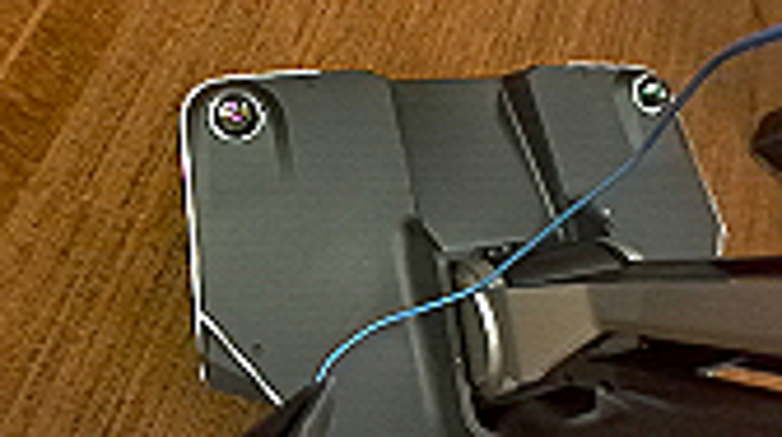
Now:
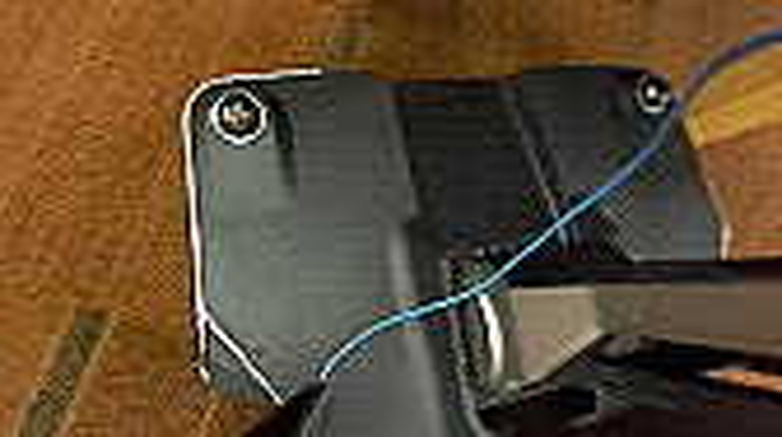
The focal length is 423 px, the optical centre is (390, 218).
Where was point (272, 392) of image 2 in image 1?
[271, 393]
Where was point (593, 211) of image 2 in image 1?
[590, 211]
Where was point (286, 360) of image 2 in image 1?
[284, 360]
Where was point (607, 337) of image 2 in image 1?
[603, 336]
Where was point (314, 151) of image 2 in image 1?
[311, 150]
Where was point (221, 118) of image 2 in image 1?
[217, 118]
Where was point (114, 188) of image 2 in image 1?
[110, 187]
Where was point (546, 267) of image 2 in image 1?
[543, 266]
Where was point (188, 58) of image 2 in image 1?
[185, 56]
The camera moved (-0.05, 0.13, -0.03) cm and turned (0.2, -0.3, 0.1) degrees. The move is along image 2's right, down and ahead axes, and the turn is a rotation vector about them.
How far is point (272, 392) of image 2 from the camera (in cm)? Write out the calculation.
In image 1: (271, 393)
Lens distortion: small
Without the rotation = (271, 393) rotated by (-0.2, 0.3, -0.1) degrees = (274, 395)
Disparity in y = 395 - 392 = 3 px, too small to triangulate
Depth by eye: about 36.9 cm
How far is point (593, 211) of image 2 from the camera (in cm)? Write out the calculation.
In image 1: (590, 211)
Lens distortion: small
Without the rotation = (590, 211) rotated by (-0.2, 0.3, -0.1) degrees = (593, 212)
Disparity in y = 212 - 211 = 1 px, too small to triangulate
Depth by eye: about 51.5 cm
